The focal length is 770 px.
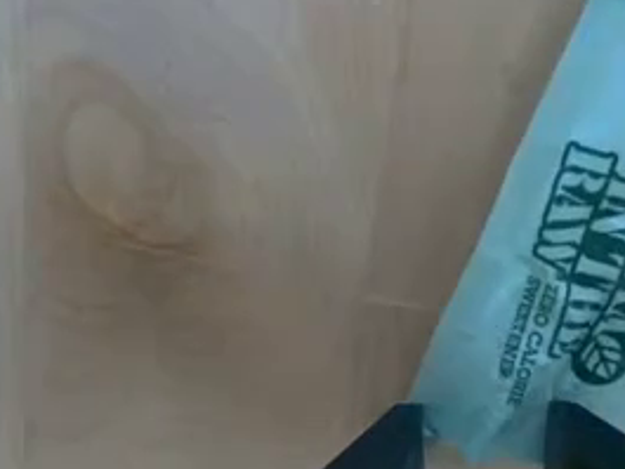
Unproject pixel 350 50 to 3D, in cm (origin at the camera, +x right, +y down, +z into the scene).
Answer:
(0.4, -2.0, 8.4)

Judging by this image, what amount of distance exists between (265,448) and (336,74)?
4.7 cm

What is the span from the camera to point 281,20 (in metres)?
0.086

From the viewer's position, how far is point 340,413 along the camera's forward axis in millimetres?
95

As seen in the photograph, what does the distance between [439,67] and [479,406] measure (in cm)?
4.0

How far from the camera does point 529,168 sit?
3.26 inches

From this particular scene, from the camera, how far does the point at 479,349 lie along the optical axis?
0.288 ft

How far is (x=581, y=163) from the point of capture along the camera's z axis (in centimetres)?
8.1

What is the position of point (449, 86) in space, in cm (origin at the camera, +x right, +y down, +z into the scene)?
(1.5, -1.6, 8.3)

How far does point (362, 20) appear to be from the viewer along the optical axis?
83 mm

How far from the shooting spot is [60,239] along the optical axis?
0.093m

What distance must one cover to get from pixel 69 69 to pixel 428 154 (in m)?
0.041

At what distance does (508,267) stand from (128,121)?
0.151 ft

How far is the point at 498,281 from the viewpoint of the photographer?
8.6 centimetres

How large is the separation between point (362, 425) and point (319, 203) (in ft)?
0.096

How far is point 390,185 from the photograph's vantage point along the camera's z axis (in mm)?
86

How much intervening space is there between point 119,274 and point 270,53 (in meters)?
0.032

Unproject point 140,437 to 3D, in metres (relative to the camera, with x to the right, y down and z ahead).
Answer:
(-0.022, 0.026, 0.098)
